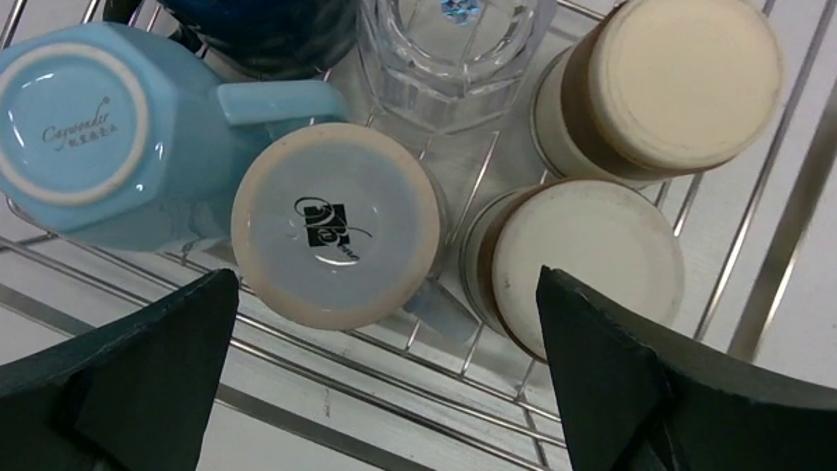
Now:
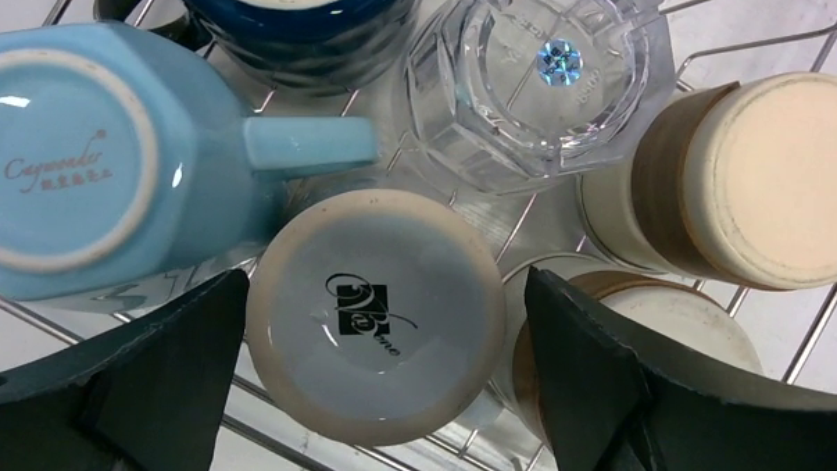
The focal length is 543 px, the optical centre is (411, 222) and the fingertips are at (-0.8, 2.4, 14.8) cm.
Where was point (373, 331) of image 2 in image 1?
[336, 242]
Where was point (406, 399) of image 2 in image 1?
[366, 293]
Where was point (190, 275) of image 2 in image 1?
[190, 214]
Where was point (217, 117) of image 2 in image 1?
[193, 83]
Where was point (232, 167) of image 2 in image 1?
[211, 122]
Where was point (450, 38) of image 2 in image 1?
out of view
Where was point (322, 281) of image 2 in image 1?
[291, 204]
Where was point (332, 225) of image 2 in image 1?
[291, 156]
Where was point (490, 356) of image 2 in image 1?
[432, 253]
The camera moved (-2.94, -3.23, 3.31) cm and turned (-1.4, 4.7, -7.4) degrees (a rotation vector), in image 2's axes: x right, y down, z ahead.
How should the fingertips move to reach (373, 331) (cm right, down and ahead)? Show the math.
In image 1: (336, 242)
Lens distortion: small
Corrected for the turn = (336, 242) rotated by (1.4, -4.7, 7.4) degrees = (289, 216)
Disparity in y = 216 - 331 = -115 px
Pixels from centre = 216 - 222 = -6 px
Depth = (focal length * move down - pixels from centre * move ahead) / disparity = (543 * (-3.23) - (-6) * 3.31) / (-115) = (-1753.89 - (-19.86)) / (-115) = -1734.03 / (-115) = 15.1 cm
Right of the camera = (x - centre x) * depth / focal length = (373 - 411) * 15.1 / 543 = -1.1 cm
Down from the camera = (y - centre y) * depth / focal length = (331 - 222) * 15.1 / 543 = 3.0 cm
Offset = (right, down, depth) - fingertips = (-1.1, 3.0, 15.1) - (-0.8, 2.4, 14.8) = (-0.3, 0.6, 0.3) cm
Between the fingers? yes
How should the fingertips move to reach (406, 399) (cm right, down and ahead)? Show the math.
In image 1: (366, 293)
Lens distortion: small
Corrected for the turn = (366, 293) rotated by (1.4, -4.7, 7.4) degrees = (313, 271)
Disparity in y = 271 - 399 = -128 px
Pixels from centre = 271 - 222 = 49 px
Depth = (focal length * move down - pixels from centre * move ahead) / disparity = (543 * (-3.23) - 49 * 3.31) / (-128) = (-1753.89 - 162.19) / (-128) = -1916.08 / (-128) = 15.0 cm
Right of the camera = (x - centre x) * depth / focal length = (406 - 411) * 15.0 / 543 = -0.1 cm
Down from the camera = (y - centre y) * depth / focal length = (399 - 222) * 15.0 / 543 = 4.9 cm
Offset = (right, down, depth) - fingertips = (-0.1, 4.9, 15.0) - (-0.8, 2.4, 14.8) = (0.7, 2.5, 0.2) cm
Between the fingers? maybe
